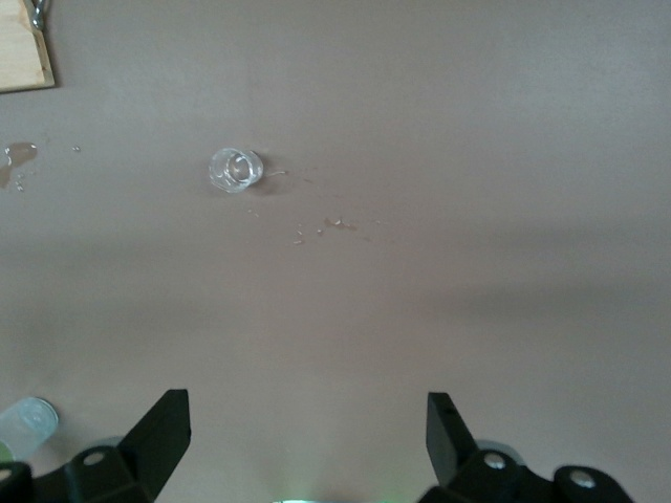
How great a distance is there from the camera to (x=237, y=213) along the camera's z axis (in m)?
0.524

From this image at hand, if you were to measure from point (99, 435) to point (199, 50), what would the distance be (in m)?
0.587

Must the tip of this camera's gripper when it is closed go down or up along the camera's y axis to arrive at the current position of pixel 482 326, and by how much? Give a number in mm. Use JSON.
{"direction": "down", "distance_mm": 39}

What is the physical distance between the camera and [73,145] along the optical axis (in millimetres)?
512

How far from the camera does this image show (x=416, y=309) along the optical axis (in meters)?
0.546

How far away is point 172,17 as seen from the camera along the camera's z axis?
46.7 cm

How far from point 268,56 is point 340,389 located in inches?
17.69

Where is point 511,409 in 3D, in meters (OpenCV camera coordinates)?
(0.248, 0.224, 0.578)

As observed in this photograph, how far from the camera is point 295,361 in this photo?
57.6 cm

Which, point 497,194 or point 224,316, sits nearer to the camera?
point 497,194

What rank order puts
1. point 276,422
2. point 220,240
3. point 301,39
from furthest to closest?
point 276,422 → point 220,240 → point 301,39

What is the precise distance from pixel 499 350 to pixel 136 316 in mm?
509

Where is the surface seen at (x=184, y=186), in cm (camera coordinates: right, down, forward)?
(-19.7, -8.6, 51.8)

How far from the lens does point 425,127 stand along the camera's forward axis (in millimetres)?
483

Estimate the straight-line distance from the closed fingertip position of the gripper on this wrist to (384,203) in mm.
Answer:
374

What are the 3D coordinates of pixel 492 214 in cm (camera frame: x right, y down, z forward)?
(19.3, -4.9, 50.6)

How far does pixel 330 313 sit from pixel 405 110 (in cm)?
27.7

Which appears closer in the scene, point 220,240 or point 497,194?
point 497,194

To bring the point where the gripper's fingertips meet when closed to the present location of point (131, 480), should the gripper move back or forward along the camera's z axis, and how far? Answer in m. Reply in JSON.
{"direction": "back", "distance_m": 0.071}

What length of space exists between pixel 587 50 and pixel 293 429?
0.623 meters

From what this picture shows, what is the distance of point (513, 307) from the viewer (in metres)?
0.537

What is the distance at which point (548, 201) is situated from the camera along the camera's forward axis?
1.635ft

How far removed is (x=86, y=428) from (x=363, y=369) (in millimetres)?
445

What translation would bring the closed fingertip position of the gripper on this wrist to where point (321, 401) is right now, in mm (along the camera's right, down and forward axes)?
(-14, 157, 428)

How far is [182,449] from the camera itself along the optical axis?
14.7 cm

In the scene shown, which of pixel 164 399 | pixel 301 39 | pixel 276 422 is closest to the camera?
pixel 164 399
